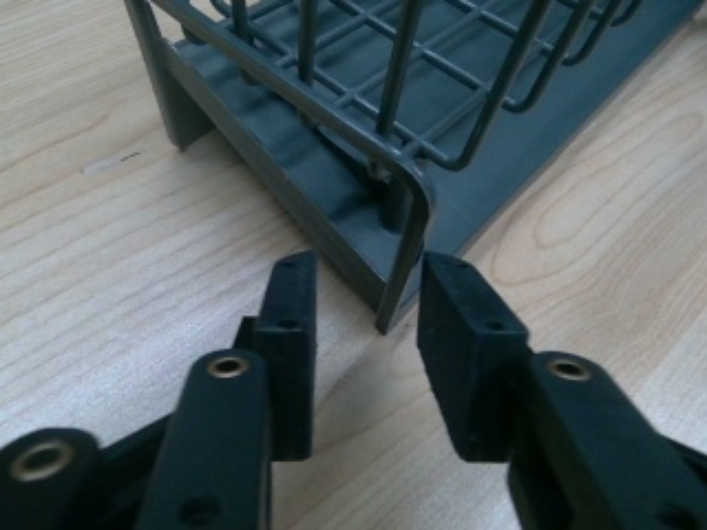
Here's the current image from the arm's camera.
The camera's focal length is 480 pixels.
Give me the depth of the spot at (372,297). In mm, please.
about 122 millimetres

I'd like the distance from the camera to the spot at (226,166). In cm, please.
about 15.7 centimetres

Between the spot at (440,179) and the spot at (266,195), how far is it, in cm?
about 5.7 centimetres

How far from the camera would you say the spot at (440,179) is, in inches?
about 5.1 inches

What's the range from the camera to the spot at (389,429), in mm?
about 121 millimetres

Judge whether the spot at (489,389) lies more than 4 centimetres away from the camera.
yes

